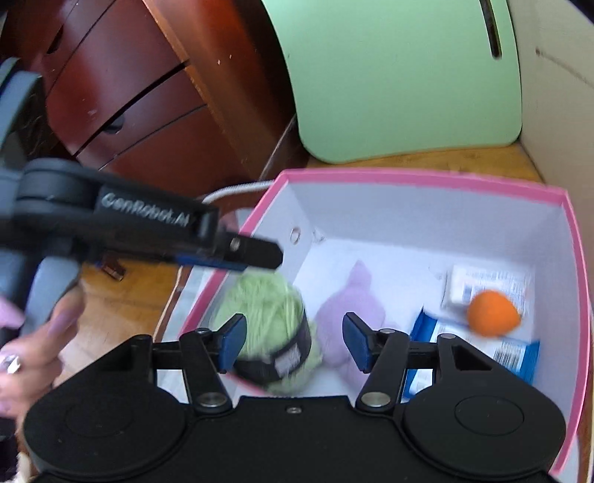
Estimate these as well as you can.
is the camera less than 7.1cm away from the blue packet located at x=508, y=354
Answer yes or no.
No

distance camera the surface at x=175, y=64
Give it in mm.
220

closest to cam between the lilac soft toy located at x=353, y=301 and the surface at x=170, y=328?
lilac soft toy located at x=353, y=301

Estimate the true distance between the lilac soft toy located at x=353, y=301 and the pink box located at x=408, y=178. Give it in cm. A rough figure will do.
12

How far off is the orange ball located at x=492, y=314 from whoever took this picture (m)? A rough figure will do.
0.17

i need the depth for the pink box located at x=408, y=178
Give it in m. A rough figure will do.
0.21

